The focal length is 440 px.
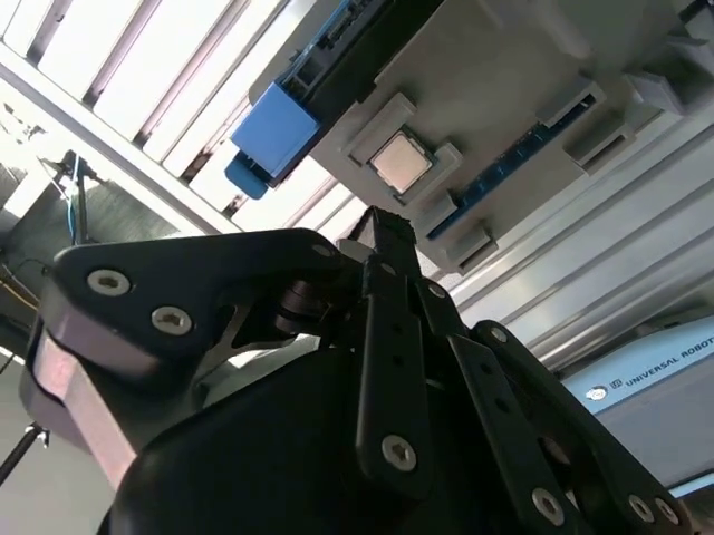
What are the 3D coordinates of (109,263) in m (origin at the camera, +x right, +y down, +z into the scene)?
(-0.044, 0.000, 0.079)

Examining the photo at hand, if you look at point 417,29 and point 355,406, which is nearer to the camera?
point 355,406

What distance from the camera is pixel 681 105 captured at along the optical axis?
252 millimetres

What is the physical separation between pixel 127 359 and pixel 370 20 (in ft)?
0.40

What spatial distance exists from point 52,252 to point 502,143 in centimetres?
141.8

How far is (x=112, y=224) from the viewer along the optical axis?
4.244ft

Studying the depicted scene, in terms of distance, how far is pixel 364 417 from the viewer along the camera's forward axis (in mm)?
68

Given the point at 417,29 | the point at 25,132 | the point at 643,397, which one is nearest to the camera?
the point at 417,29

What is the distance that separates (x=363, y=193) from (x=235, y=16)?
0.462ft

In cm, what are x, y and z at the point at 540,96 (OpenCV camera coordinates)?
(12.0, -11.0, 28.5)

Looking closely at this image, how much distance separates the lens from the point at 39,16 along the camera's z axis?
0.914 ft

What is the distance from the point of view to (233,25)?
27.8 cm

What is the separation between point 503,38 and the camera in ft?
0.88

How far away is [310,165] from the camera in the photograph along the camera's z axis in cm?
32.4

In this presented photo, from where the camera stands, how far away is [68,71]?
295 mm

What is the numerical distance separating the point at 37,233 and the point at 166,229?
1.221 feet

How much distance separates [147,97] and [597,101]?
292 mm

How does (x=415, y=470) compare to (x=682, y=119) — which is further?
(x=682, y=119)

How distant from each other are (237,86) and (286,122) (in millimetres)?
173

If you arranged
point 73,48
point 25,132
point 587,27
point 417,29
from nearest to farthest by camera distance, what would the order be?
point 417,29 < point 587,27 < point 73,48 < point 25,132

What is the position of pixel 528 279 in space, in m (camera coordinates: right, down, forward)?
(0.145, 0.012, 0.371)

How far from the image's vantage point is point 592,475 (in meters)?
0.09

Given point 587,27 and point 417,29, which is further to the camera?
point 587,27
